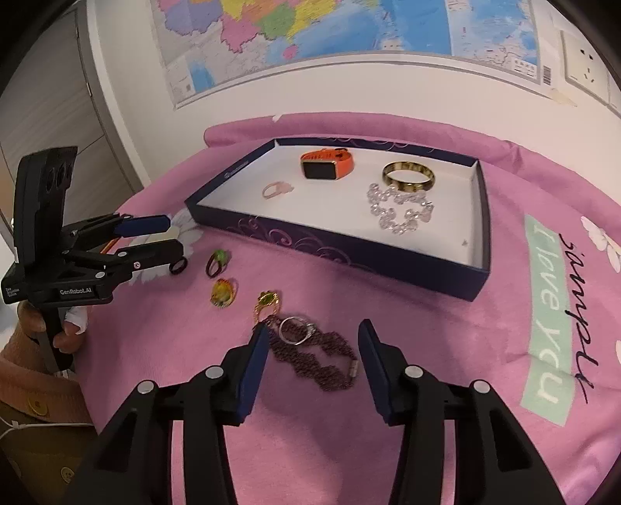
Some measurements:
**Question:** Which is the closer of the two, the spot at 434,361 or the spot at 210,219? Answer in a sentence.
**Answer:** The spot at 434,361 and the spot at 210,219 differ in depth, and the closer of them is the spot at 434,361.

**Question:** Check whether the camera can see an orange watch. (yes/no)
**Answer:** Yes.

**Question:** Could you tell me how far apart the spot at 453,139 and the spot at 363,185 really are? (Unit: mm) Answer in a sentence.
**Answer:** The real-world distance between the spot at 453,139 and the spot at 363,185 is approximately 175 mm.

